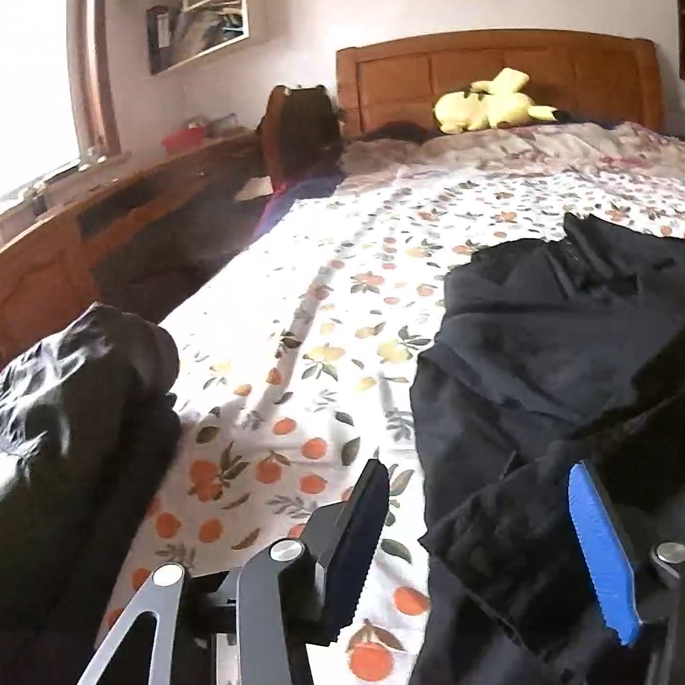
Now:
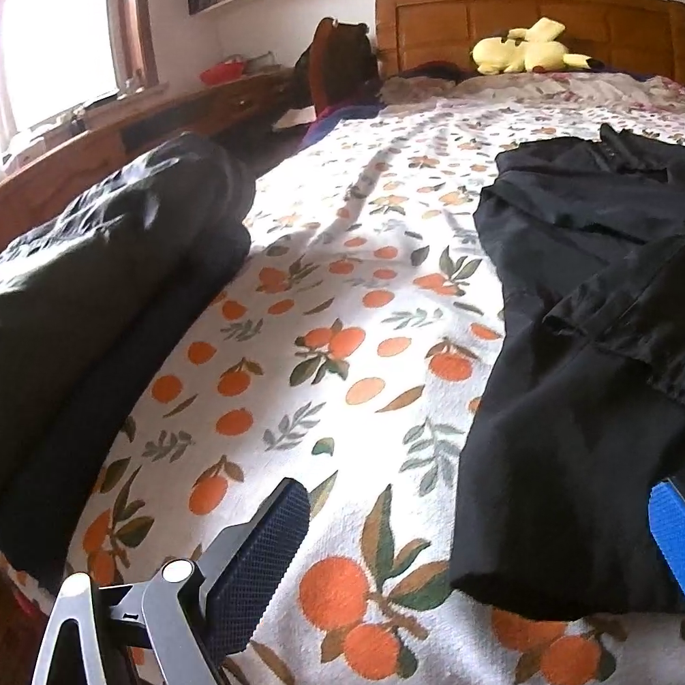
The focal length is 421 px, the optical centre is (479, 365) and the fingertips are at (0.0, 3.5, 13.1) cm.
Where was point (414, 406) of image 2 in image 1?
out of view
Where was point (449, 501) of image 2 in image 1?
out of view
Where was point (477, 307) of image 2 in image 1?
[406, 548]
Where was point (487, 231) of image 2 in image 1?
[422, 424]
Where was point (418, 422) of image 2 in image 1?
out of view
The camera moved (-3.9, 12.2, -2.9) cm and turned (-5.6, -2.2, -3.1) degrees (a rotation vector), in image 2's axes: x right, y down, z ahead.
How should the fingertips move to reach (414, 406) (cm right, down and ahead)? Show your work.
In image 1: out of view, so can't triangulate
Depth by eye ≈ 17.7 cm
Right of the camera = (x - centre x) · depth / focal length = (414 - 479) · 17.7 / 421 = -2.7 cm
Down from the camera = (y - centre y) · depth / focal length = (406 - 365) · 17.7 / 421 = 1.7 cm
From the fingertips = (right, down, depth) - fingertips = (-2.7, 1.7, 17.7) - (0.0, 3.5, 13.1) = (-2.7, -1.8, 4.6) cm
Would closing now pinch that exact spot? no
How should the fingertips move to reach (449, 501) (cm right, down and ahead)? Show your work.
In image 1: out of view, so can't triangulate
Depth by eye ≈ 14.0 cm
Right of the camera ≈ -1.0 cm
Down from the camera ≈ 4.7 cm
From the fingertips = (right, down, depth) - fingertips = (-1.0, 4.7, 14.0) - (0.0, 3.5, 13.1) = (-1.0, 1.2, 0.9) cm
Would closing now pinch that exact spot? maybe
